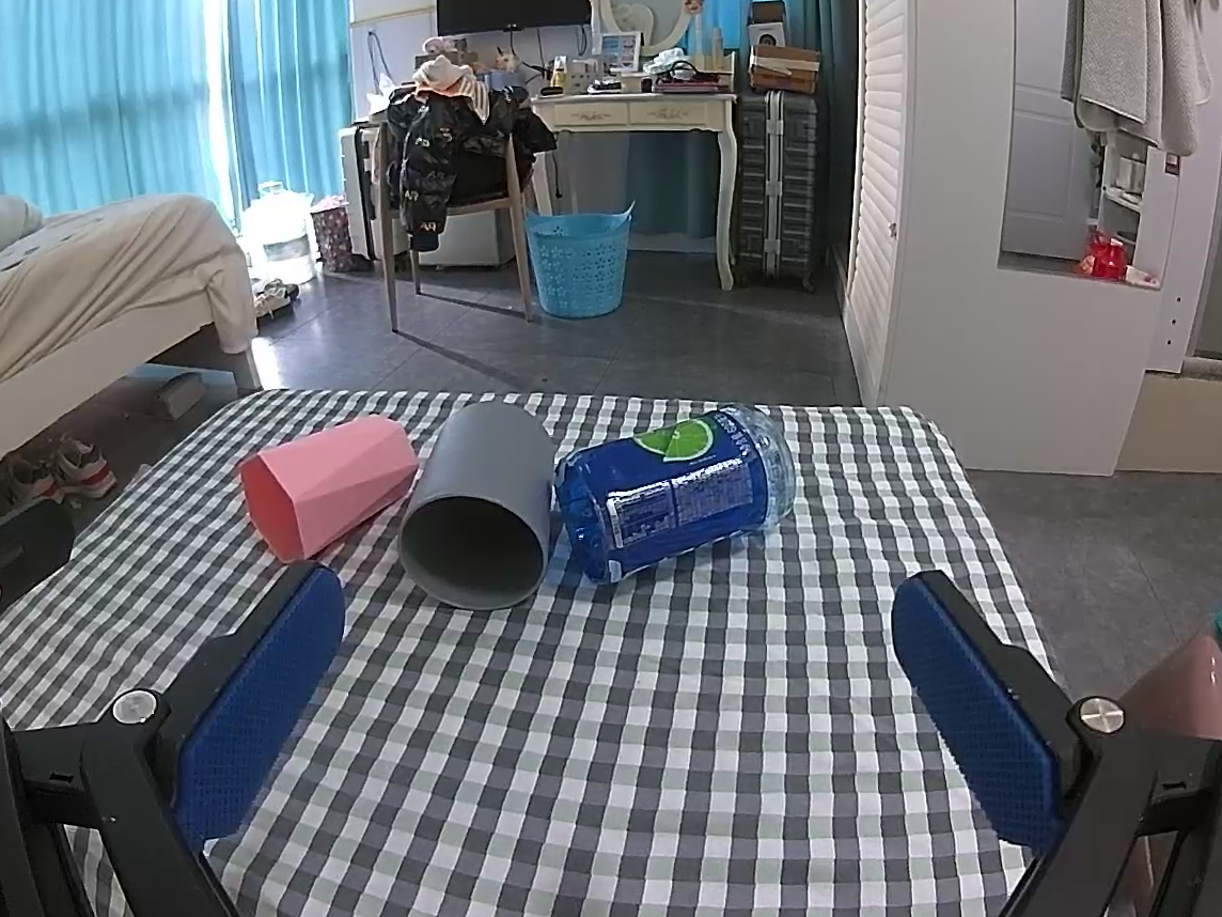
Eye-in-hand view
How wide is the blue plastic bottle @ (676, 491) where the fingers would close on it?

Maybe 6.3 centimeters.

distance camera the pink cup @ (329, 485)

Looks like 32.5 centimeters.

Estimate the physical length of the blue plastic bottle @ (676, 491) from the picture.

That's around 12.1 centimeters.

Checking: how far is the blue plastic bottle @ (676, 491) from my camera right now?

Looks like 30.2 centimeters.

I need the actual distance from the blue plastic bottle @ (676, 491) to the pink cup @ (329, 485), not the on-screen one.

Approximately 18.3 centimeters.

